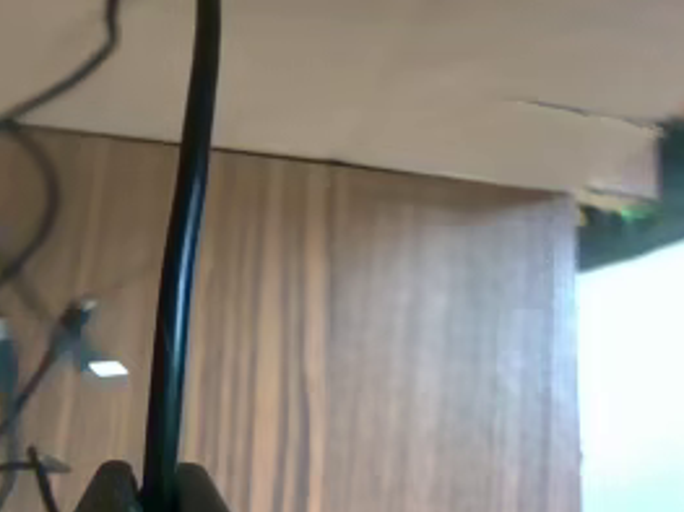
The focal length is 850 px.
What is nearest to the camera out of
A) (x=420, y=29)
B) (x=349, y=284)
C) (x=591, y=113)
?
(x=420, y=29)

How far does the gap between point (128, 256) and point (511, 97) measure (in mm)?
224

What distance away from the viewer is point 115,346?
46.9 cm

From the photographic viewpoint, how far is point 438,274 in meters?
0.519

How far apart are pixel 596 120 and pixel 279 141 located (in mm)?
167

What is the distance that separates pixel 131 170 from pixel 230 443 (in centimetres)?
16.9

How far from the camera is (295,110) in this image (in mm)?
453

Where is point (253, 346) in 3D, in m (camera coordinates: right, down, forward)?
(-0.052, 0.051, 0.485)

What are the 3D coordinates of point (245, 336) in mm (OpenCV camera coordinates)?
(-56, 46, 486)

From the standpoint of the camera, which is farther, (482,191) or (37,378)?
(482,191)

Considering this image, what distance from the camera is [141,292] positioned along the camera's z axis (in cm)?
47.9

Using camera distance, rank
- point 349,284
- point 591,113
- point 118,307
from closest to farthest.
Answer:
point 591,113 < point 118,307 < point 349,284

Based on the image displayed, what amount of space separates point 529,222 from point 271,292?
16.1 cm

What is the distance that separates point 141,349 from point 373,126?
17.9 cm

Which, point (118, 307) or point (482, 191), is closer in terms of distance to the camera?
point (118, 307)

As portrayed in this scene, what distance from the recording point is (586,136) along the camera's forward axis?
0.470 metres

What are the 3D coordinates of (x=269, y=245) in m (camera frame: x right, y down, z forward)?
(-0.044, -0.006, 0.502)

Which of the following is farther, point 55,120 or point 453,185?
point 453,185

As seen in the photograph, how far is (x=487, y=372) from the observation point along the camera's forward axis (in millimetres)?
510

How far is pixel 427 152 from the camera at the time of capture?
49.9cm

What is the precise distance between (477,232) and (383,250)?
58mm

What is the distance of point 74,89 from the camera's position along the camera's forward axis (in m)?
0.439

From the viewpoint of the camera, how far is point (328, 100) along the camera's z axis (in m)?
0.441
